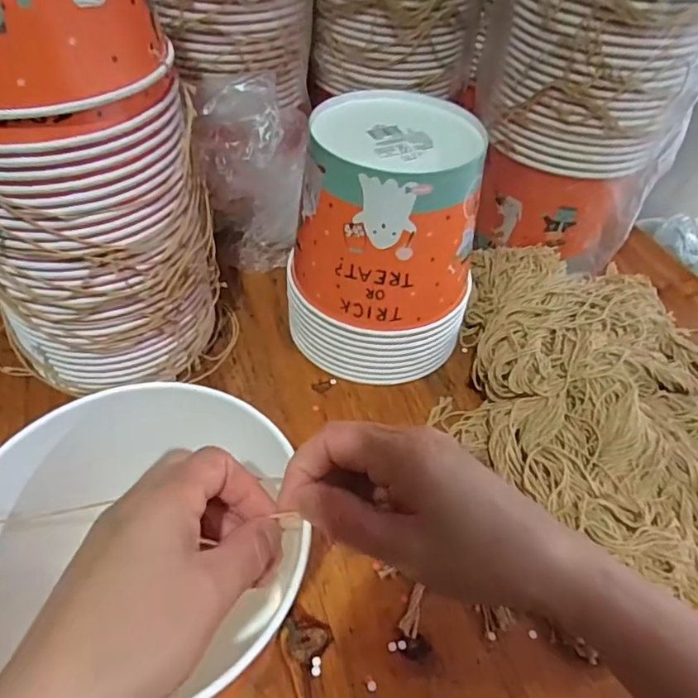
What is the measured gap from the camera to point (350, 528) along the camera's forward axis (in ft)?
0.759

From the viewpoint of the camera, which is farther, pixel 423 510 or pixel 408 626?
pixel 408 626

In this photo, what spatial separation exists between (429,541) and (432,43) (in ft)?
1.627

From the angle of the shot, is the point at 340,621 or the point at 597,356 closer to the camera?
the point at 340,621

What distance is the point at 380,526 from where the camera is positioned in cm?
22.7

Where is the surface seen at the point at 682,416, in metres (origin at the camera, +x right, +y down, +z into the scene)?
(0.274, 0.055, 0.449)

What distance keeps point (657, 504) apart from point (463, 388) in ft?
0.568

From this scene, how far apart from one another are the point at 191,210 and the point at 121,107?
0.095 meters

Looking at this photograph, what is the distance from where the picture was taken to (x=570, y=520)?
1.224 ft

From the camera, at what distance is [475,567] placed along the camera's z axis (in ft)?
0.712

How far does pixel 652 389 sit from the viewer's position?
471 millimetres

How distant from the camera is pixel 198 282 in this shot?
1.506 feet

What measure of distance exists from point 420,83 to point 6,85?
404 mm

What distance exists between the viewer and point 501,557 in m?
0.217

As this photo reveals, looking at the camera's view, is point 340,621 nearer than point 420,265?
Yes

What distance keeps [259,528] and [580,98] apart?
429mm

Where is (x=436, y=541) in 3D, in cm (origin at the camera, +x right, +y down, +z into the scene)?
(3.5, 7.8, 22.1)

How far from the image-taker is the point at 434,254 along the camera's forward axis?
1.328ft

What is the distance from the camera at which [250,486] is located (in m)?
0.254

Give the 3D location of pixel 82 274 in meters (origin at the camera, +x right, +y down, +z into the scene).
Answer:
(-0.179, -0.050, 0.366)

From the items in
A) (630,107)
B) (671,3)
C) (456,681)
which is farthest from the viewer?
(630,107)

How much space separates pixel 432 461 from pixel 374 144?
0.259 meters

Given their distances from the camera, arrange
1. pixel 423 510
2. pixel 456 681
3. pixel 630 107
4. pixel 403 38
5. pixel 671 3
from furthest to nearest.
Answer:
pixel 403 38
pixel 630 107
pixel 671 3
pixel 456 681
pixel 423 510
